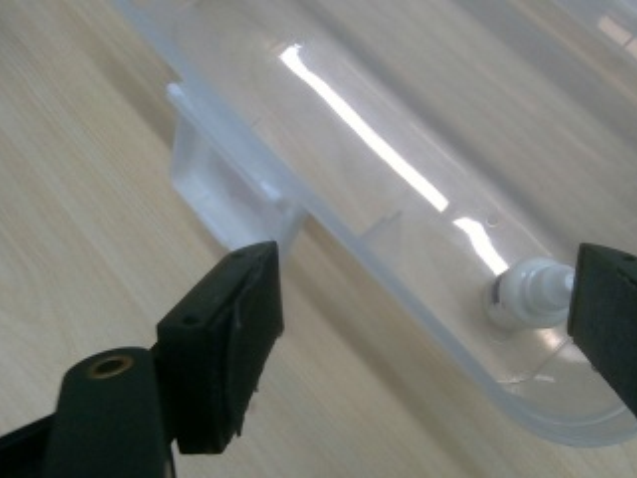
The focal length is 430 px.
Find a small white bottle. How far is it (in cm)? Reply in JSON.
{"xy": [528, 293], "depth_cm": 17.6}
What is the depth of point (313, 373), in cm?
22.8
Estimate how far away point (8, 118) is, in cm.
26.7
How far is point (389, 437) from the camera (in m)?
0.220
